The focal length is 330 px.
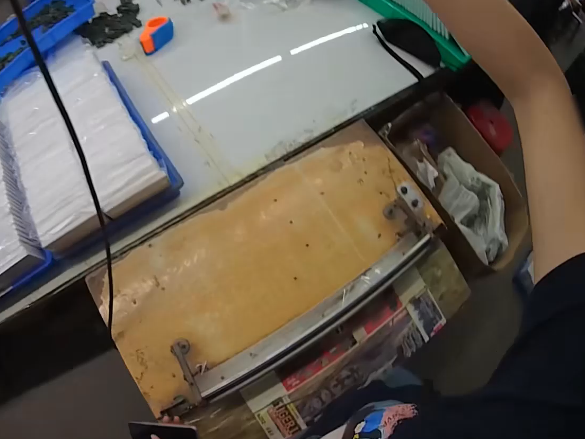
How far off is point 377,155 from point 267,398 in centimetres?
71.4

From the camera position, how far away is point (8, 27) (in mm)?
842

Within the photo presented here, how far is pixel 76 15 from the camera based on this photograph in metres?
0.873

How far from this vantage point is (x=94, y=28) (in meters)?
1.001

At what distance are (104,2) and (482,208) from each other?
1877 mm

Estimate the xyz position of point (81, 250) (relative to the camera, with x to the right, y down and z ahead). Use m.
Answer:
(-0.490, 0.076, 0.649)

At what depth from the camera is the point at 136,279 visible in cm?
70.9

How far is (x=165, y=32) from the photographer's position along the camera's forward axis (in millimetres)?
945

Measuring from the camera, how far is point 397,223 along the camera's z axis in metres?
0.866

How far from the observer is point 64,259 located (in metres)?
0.632

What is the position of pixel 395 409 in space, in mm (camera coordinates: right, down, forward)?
(104, 167, 252)

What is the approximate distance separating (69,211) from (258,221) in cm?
44.0

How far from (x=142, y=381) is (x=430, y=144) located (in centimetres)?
139.0

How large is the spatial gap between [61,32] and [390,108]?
1.234m

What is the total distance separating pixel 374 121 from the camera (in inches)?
38.82

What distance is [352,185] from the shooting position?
88.7 centimetres

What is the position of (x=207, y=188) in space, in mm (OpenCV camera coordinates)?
(-212, -77, 799)

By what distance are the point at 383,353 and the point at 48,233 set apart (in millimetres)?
848

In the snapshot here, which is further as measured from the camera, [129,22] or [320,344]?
[129,22]
